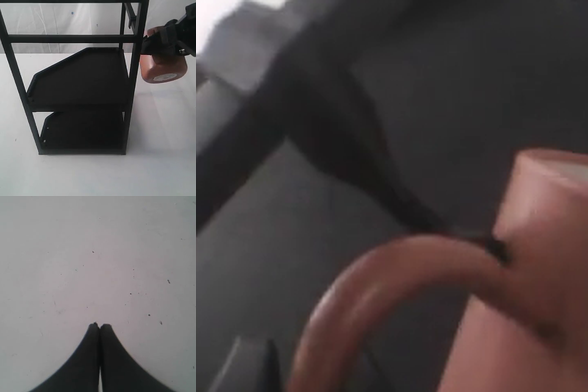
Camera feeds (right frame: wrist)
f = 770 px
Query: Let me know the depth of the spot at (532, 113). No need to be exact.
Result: It's about 0.30 m away.
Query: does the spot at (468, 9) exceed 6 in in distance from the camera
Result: Yes
